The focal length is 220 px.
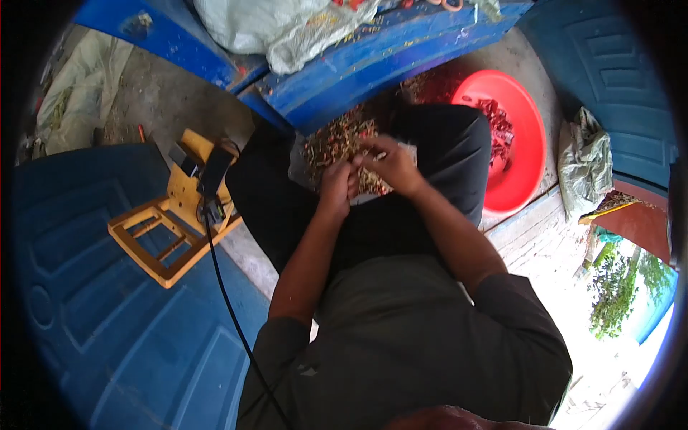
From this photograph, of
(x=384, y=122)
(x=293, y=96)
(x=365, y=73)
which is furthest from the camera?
(x=384, y=122)

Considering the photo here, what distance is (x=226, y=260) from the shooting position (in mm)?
925

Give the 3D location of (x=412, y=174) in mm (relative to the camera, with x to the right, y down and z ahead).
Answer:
(111, -69, 378)

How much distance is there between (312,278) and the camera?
0.394 m

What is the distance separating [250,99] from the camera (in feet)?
1.069

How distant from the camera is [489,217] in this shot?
3.397 ft

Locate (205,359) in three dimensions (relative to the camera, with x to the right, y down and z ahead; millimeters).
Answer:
(-463, 475, 475)

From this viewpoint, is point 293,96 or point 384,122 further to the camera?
point 384,122

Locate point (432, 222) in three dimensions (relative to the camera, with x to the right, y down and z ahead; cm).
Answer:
(15.1, 1.7, 37.9)

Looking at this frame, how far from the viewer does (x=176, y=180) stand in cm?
56.1

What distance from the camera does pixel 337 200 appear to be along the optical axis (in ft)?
1.338

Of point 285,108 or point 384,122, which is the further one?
point 384,122

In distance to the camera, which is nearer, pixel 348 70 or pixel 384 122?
pixel 348 70

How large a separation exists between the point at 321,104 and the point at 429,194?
0.309 m

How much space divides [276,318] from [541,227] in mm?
1671

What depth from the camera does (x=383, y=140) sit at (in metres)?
0.391

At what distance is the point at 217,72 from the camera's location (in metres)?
0.220

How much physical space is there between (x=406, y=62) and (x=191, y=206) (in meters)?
0.781

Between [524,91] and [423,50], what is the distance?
66.0 centimetres

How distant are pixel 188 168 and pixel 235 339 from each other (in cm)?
59.8

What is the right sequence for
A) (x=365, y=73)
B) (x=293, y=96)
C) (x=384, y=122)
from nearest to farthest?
(x=293, y=96) < (x=365, y=73) < (x=384, y=122)

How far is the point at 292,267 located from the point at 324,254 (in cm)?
6.7

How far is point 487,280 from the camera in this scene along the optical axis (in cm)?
30.9
